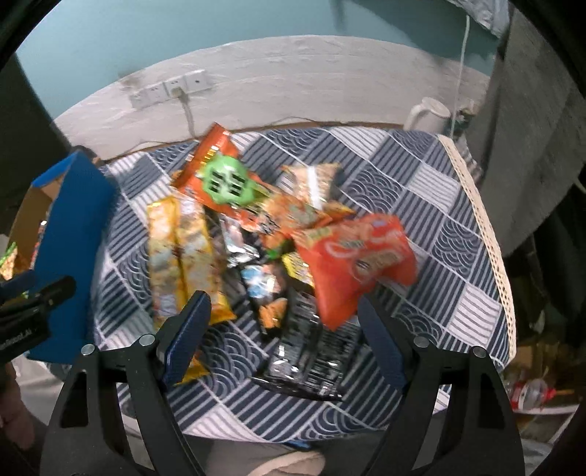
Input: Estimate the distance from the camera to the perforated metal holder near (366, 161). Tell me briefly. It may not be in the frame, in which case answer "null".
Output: null
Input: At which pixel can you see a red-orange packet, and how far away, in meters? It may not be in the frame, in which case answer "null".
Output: (359, 256), 0.214m
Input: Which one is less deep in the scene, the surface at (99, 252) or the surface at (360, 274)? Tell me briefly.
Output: The surface at (360, 274), it seems.
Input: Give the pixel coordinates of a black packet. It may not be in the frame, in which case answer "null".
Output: (307, 351)
